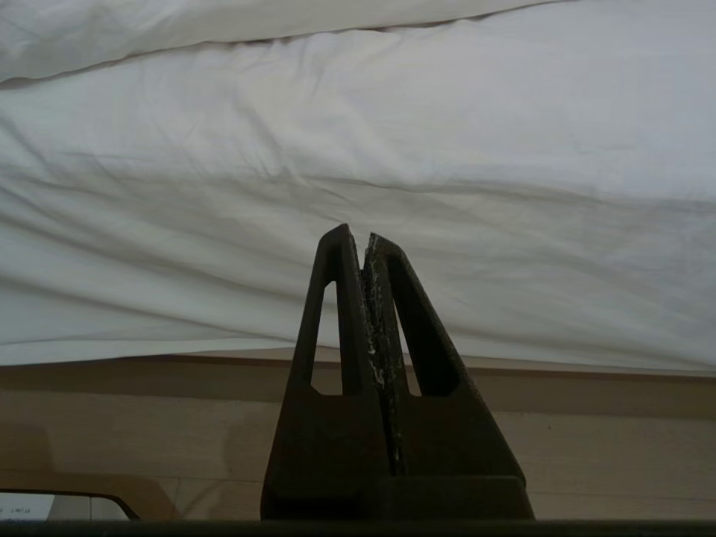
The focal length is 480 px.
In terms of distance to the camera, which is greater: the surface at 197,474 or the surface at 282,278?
surface at 197,474
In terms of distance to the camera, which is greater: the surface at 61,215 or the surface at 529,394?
surface at 529,394
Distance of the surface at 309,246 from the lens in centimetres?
40.1
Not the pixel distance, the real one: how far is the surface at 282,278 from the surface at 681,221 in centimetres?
32.6
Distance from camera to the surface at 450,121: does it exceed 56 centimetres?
no
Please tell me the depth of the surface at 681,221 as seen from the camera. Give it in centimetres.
39.0
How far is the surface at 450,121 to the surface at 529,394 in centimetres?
61.0
